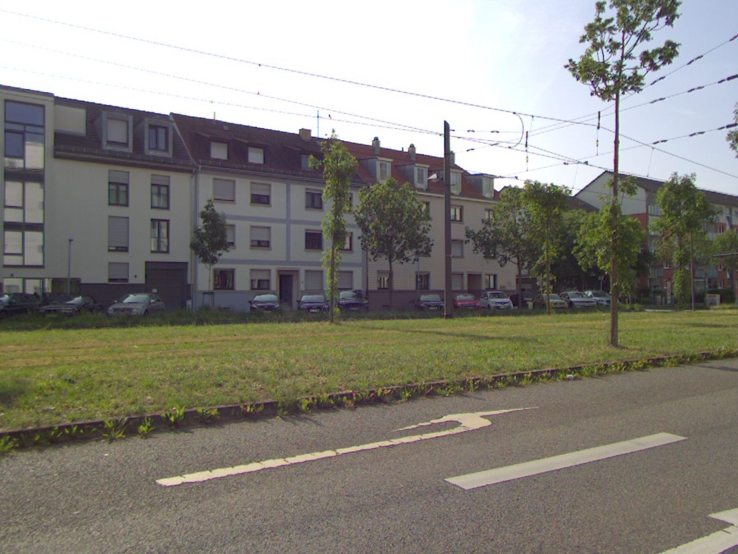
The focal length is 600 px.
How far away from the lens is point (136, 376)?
24.7 feet

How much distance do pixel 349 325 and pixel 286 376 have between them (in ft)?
36.8

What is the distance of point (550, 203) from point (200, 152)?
24191mm

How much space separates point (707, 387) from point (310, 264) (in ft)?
126

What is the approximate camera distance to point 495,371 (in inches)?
359

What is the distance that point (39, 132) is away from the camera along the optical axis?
34455 mm

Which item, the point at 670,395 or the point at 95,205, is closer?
the point at 670,395

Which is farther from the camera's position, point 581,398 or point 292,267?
point 292,267

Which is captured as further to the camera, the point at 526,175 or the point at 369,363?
the point at 526,175

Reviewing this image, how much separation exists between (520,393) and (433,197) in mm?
46717

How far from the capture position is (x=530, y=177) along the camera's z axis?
29393 mm

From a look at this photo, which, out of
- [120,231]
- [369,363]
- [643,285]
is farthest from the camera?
[643,285]

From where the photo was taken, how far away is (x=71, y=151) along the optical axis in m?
35.1

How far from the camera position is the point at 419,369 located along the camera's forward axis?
8.69 meters

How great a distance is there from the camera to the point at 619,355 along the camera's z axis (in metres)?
11.2

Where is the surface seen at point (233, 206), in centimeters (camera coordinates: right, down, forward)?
(-970, -478, 4201)

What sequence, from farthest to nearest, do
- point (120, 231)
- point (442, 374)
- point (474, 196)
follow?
1. point (474, 196)
2. point (120, 231)
3. point (442, 374)

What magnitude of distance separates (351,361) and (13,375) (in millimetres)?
4759

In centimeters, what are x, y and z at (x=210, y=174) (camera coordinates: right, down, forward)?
(-1108, -689, 4119)

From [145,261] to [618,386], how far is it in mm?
34995

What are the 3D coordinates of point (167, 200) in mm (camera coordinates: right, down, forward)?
(-13449, -4886, 39135)

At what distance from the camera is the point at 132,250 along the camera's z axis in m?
37.7

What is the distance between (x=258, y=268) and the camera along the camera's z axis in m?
43.4
